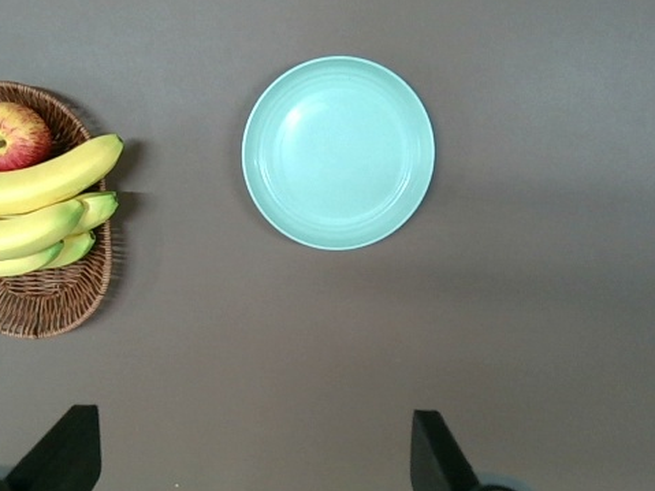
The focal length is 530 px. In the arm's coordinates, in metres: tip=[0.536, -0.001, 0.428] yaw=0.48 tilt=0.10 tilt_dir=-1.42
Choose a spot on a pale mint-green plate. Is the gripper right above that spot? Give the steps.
Pale mint-green plate: at (338, 138)
Where the gripper would land: (293, 225)
Offset right in the image ≈ 0.049 m
Offset up in the image ≈ 0.092 m
Image right, in the arm's axes = (cos(yaw), sin(yaw)) = (cos(0.48), sin(0.48)) = (0.887, 0.462)
Image up, in the arm's axes = (-sin(yaw), cos(yaw)) = (-0.462, 0.887)
Move = offset right * image right + offset up * image up = 0.049 * (0.887, 0.462) + 0.092 * (-0.462, 0.887) = (0.001, 0.104) m
Target = tip + move = (0.536, -0.001) + (0.001, 0.104) = (0.537, 0.103) m
Length of the move = sqrt(0.001^2 + 0.104^2) = 0.104 m
Lined up (within 0.02 m)? 0.104 >= 0.02, so no
